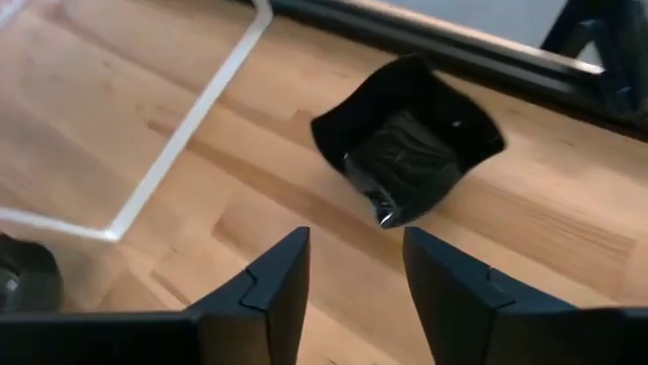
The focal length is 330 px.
What's the depth to the spot at (584, 114)? Roughly is fine. 0.21 m
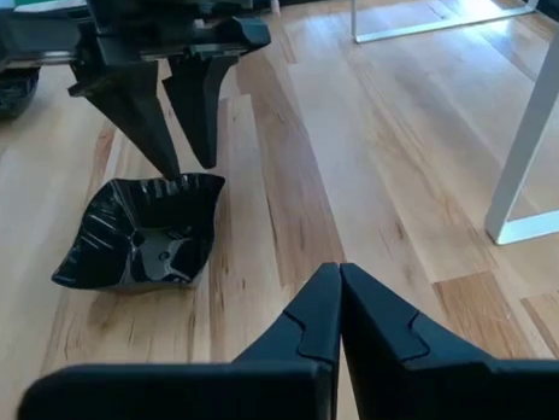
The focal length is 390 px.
What's the depth to the spot at (434, 28)? Roughly is fine. 0.45 m
